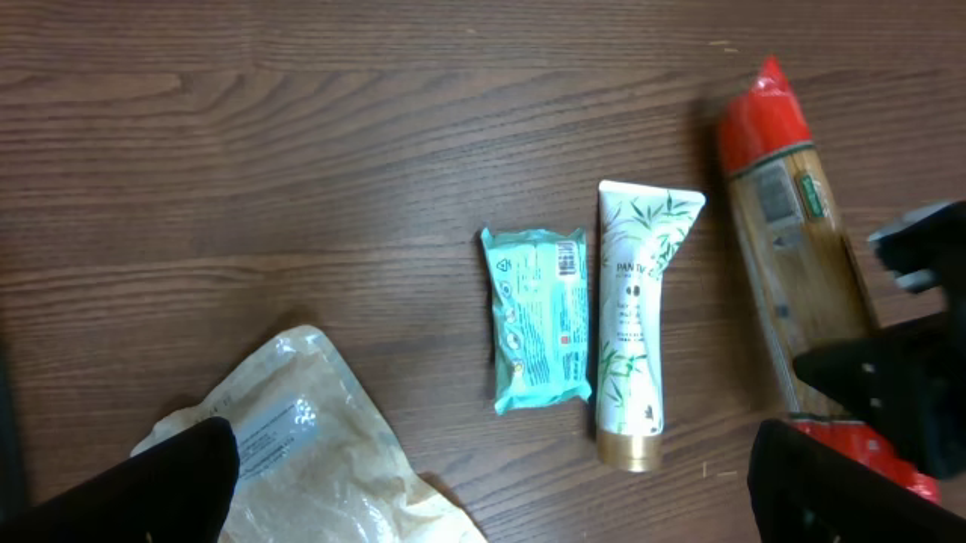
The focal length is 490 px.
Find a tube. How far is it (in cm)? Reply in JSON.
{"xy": [649, 213], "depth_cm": 35.9}
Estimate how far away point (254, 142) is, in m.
0.330
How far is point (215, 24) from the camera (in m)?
0.323
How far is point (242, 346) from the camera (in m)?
0.332
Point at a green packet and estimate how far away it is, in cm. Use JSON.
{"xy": [535, 257], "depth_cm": 34.6}
